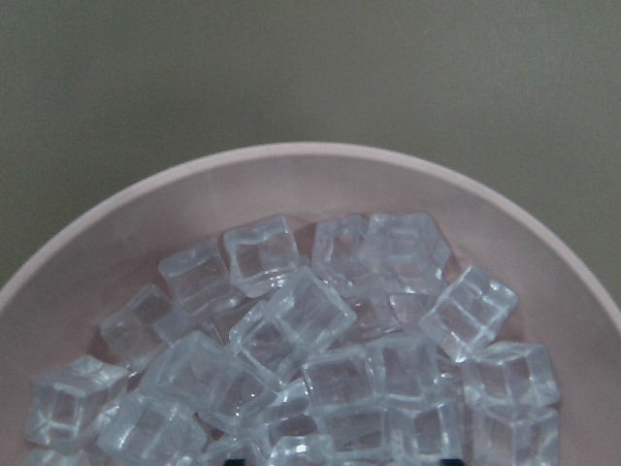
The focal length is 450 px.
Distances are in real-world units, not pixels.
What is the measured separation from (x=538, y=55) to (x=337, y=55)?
0.346 ft

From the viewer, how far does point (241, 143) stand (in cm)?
21.9

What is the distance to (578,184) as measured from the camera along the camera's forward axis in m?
0.23

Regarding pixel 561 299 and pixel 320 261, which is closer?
pixel 561 299

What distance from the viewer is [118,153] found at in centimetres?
21.4

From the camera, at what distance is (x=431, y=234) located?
0.500ft

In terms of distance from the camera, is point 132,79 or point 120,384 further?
point 132,79

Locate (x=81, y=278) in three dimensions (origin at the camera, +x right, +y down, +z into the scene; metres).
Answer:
(-0.069, 0.013, 0.135)

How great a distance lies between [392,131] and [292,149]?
0.386ft

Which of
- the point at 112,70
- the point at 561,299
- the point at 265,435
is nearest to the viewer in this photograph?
the point at 561,299

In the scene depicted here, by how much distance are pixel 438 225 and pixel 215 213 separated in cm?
7.5

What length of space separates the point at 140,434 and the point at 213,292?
0.05 meters

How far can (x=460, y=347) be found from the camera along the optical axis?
0.520ft

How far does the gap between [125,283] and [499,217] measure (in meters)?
0.12

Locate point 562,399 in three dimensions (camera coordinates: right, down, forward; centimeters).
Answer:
(8.4, 5.5, 15.1)

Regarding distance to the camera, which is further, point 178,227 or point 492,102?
point 492,102

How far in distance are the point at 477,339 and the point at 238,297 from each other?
0.09m

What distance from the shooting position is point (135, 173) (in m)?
0.21

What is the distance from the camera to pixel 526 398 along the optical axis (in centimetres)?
15.3

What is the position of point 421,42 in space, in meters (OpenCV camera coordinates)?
(0.056, -0.099, 0.230)

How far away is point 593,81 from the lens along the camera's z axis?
236 millimetres

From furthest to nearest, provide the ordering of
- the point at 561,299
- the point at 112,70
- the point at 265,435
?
1. the point at 112,70
2. the point at 265,435
3. the point at 561,299

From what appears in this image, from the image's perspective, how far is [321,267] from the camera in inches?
6.55
